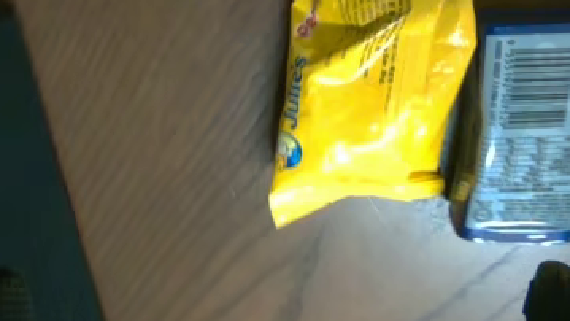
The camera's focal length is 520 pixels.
Pixel column 508, row 291 or pixel column 221, row 32: which one is farther away from the camera?

pixel column 508, row 291

